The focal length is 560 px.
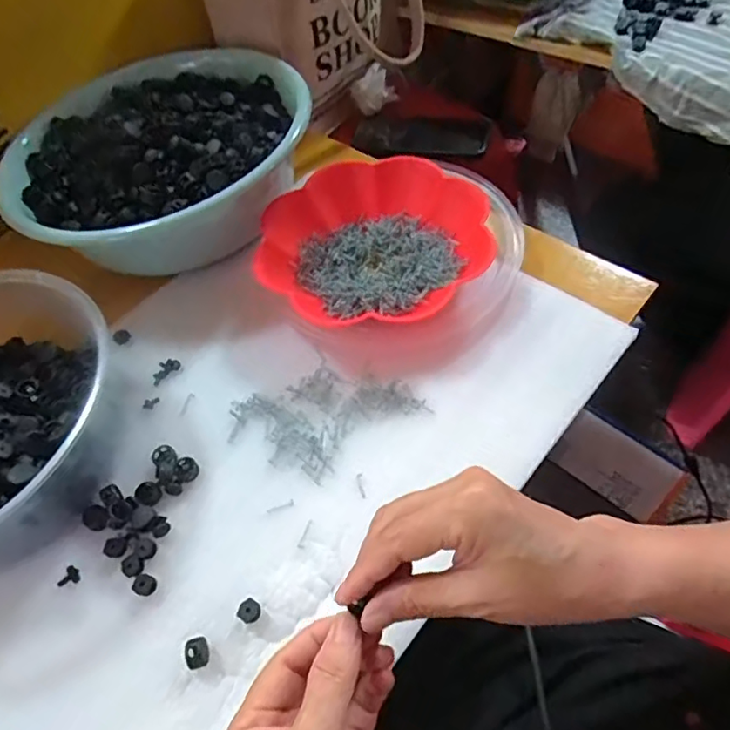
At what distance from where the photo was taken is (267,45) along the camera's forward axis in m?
0.64

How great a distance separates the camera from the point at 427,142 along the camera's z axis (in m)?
0.77

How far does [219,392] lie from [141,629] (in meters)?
0.18

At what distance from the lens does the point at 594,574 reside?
0.883 feet

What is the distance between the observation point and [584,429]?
2.412 feet

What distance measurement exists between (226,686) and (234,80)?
60.1cm

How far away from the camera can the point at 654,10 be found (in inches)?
23.91

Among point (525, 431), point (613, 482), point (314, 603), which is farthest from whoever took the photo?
point (613, 482)

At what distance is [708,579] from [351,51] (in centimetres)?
64.8

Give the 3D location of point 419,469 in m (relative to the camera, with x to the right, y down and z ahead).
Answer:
(0.041, 0.078, 0.419)

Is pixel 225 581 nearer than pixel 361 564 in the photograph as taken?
No

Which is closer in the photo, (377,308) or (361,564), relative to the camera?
(361,564)

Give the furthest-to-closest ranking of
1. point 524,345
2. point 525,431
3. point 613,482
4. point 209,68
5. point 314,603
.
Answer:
point 613,482 → point 209,68 → point 524,345 → point 525,431 → point 314,603

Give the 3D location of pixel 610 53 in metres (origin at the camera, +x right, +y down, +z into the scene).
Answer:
(0.255, -0.324, 0.584)

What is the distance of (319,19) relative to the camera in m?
0.63

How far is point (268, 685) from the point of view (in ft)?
0.92

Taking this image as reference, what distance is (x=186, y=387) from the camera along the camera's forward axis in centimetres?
48.1

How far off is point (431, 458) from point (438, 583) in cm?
15.1

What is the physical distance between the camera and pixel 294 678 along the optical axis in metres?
0.28

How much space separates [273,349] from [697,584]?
348 mm

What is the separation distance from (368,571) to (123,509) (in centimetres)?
22.8

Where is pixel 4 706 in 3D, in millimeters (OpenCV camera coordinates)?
(-231, 219, 360)

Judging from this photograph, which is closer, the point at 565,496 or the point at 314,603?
the point at 314,603
